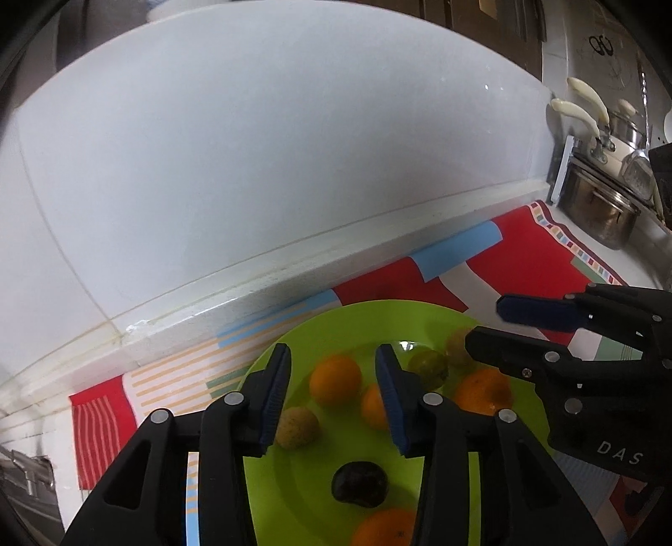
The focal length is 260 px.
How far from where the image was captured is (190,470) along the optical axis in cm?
12.2

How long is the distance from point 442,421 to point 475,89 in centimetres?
28.4

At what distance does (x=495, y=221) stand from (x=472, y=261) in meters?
0.095

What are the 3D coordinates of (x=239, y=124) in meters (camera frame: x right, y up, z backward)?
(-0.055, 0.094, -0.123)

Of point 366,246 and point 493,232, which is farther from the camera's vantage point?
point 493,232

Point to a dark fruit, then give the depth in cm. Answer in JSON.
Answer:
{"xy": [359, 482], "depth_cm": 10.1}

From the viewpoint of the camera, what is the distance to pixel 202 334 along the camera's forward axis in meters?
0.182

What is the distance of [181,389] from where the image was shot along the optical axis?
0.162 meters

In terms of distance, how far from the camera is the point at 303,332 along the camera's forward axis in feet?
0.605

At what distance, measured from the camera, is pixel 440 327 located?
18.2 cm

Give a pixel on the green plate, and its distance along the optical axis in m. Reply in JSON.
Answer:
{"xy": [430, 325], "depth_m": 0.185}

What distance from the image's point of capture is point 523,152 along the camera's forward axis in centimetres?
27.6

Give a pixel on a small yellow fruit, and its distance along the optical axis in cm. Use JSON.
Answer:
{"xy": [297, 427], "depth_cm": 13.0}

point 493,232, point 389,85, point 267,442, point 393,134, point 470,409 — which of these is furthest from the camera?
point 493,232

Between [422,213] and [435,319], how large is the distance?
0.380 feet

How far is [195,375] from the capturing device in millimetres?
169

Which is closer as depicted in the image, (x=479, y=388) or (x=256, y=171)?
(x=479, y=388)

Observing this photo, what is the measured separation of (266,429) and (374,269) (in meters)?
0.183

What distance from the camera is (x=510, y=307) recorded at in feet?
0.396

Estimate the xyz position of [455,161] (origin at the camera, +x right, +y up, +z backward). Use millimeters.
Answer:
(126, 128, -224)
